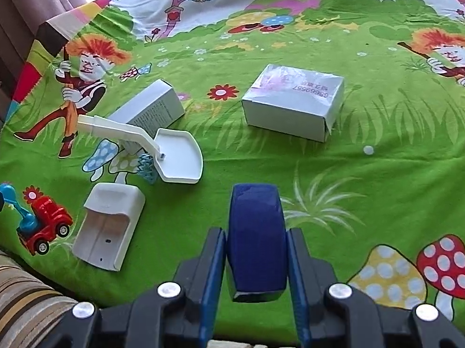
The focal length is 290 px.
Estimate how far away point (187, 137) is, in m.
0.301
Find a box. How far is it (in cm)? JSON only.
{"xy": [292, 101], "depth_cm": 26.8}
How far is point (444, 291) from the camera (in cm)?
17.0
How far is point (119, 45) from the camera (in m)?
0.488
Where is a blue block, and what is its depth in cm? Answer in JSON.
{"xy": [258, 256], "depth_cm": 11.0}
